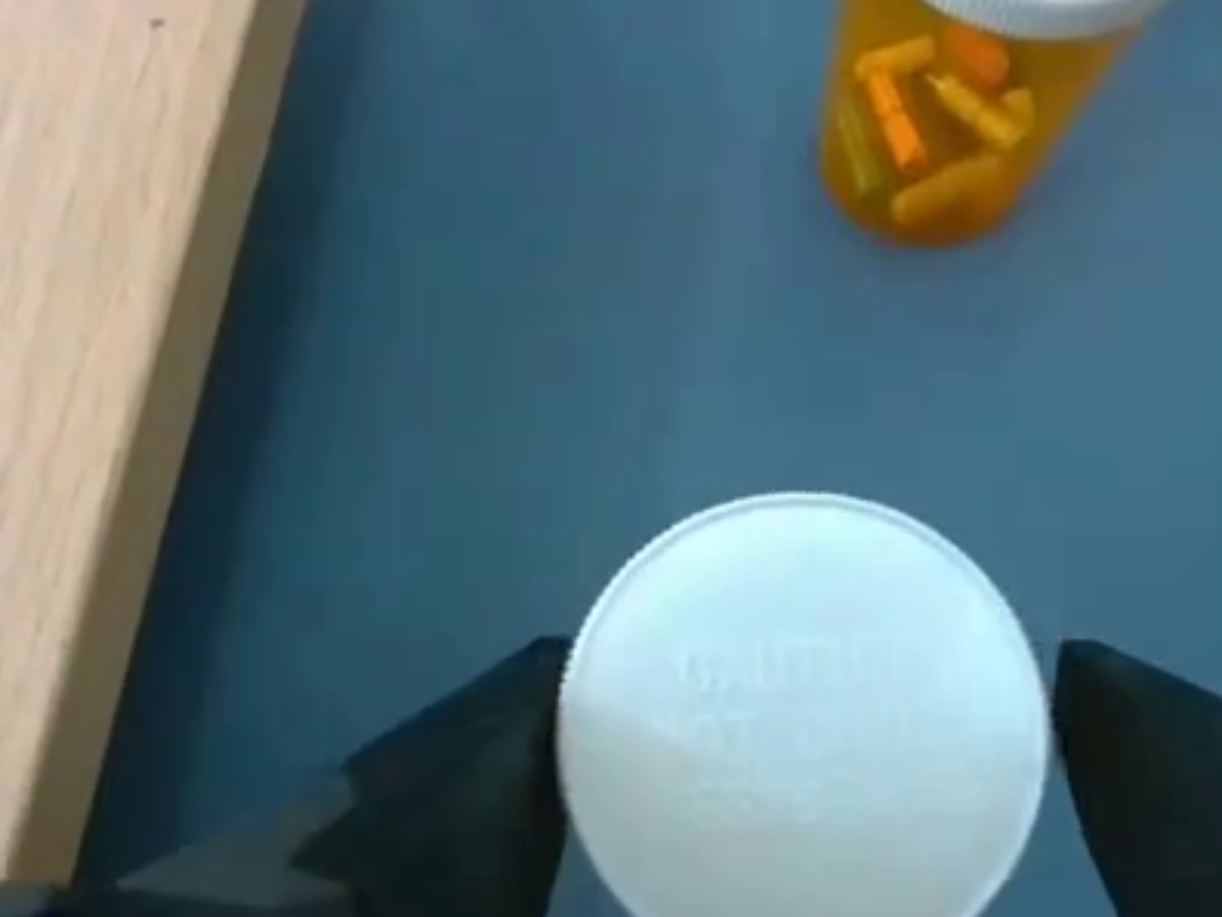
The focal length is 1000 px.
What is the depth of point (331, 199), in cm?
18.2
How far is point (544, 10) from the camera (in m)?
0.194
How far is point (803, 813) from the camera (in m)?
0.081
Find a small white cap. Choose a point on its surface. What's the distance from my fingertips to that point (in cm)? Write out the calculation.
Where the fingertips would meet: pixel (823, 682), depth: about 11.0 cm
Small white cap: pixel (806, 724), depth: about 8.3 cm
Ahead = object depth - fingertip depth = 8.3 - 11.0 = -2.7 cm
Right of the fingertips: about -0.4 cm
Down from the fingertips: about -0.1 cm
Straight-line distance = sqrt(ahead^2 + right^2 + down^2) = sqrt((-2.7)^2 + (-0.4)^2 + (-0.1)^2) = 2.7 cm
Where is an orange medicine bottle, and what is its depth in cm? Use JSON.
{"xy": [1019, 54], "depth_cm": 12.8}
